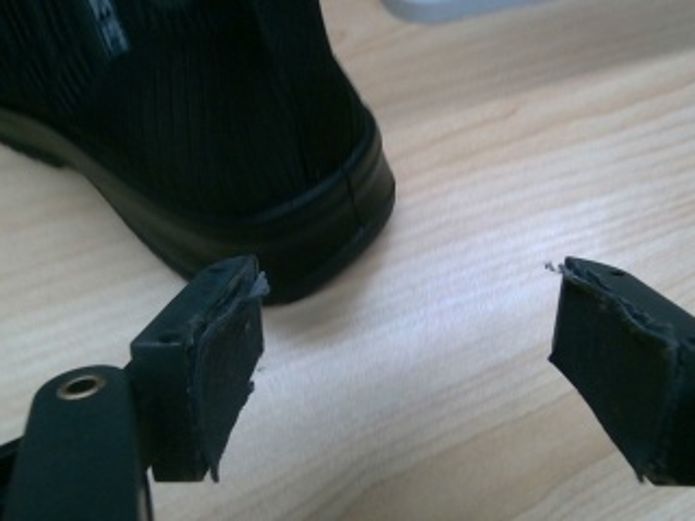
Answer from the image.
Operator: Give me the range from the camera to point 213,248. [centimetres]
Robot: 14.6 centimeters
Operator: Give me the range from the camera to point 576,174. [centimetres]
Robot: 19.5 centimeters
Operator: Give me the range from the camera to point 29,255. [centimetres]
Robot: 18.4 centimeters
